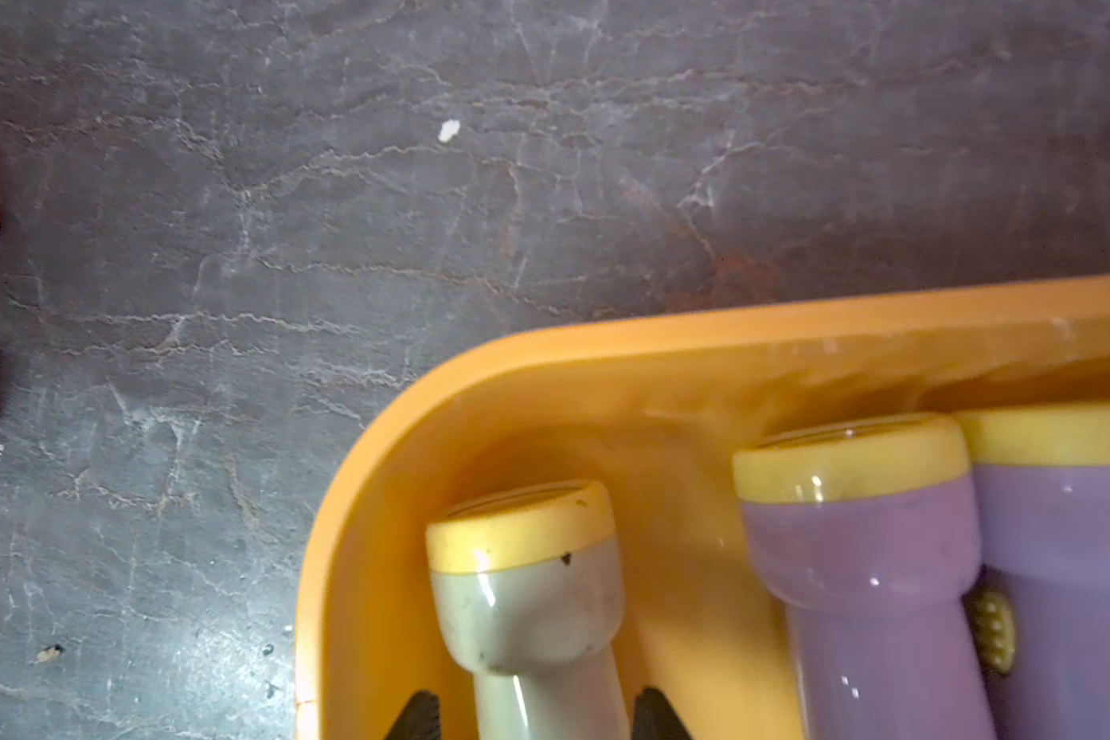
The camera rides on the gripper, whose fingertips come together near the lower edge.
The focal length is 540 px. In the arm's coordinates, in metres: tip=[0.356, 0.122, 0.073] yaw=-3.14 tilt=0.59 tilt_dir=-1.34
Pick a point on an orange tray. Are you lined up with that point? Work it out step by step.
Orange tray: at (699, 643)
Spot straight below the gripper: (544, 689)
Gap right in the picture ≈ 0.037 m
Gap up in the picture ≈ 0.001 m
Picture right, in the arm's axes = (cos(yaw), sin(yaw)) = (cos(-3.14), sin(-3.14)) = (-1.000, -0.002)
Picture up, in the arm's axes = (-sin(yaw), cos(yaw)) = (0.002, -1.000)
Move = gap right × picture right + gap up × picture up = 0.037 × (-1.000, -0.002) + 0.001 × (0.002, -1.000) = (-0.037, -0.001) m
Target = tip + move = (0.356, 0.122) + (-0.037, -0.001) = (0.319, 0.121) m
Length of the move = √((-0.037)² + (-0.001)²) = 0.037 m
Lined up (within 0.02 m)? 0.037 ≥ 0.02, so no
